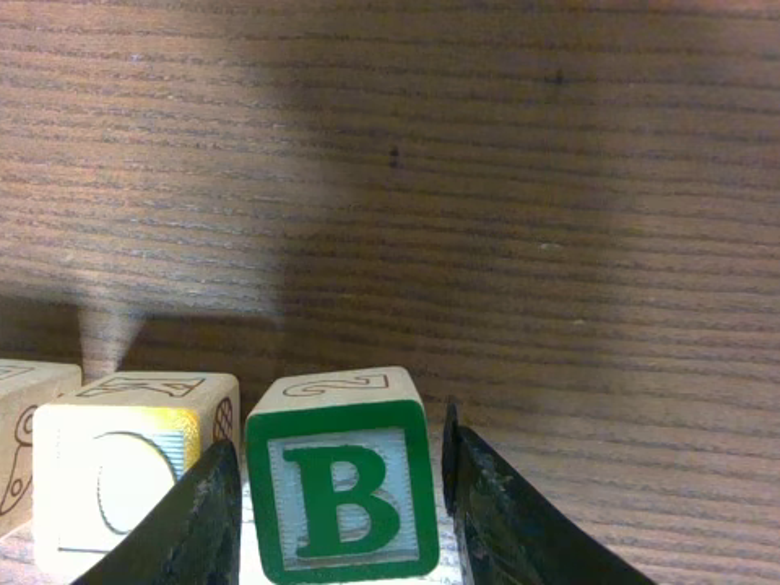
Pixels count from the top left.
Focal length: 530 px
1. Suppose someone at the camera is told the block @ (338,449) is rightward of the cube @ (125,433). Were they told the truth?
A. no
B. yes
B. yes
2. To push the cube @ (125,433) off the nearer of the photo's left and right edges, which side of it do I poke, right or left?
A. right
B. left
A. right
